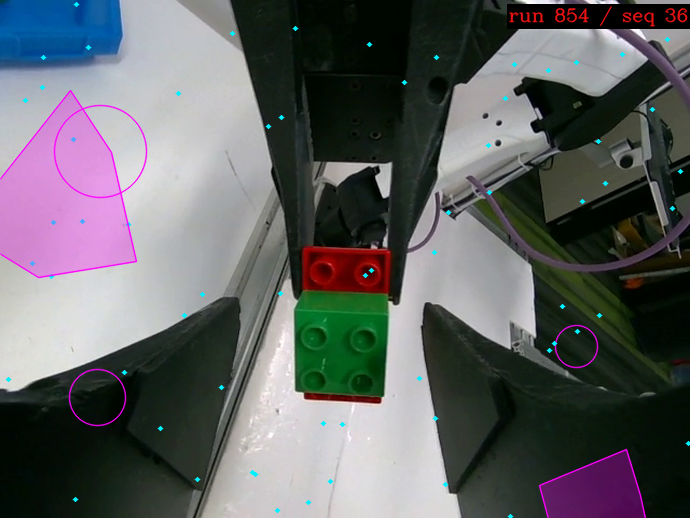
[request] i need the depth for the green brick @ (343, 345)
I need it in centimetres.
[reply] 14.2
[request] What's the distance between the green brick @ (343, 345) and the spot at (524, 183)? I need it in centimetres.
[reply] 367.0
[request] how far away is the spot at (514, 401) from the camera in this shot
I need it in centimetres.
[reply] 6.8
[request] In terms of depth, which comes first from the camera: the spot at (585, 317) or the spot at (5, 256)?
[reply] spot at (5, 256)
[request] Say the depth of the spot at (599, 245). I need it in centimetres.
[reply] 408.6
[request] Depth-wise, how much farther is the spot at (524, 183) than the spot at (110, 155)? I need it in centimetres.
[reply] 294.1
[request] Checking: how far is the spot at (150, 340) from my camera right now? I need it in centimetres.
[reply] 10.2
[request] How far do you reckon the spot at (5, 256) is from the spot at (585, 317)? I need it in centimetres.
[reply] 364.3
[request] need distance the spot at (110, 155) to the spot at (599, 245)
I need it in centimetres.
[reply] 452.6
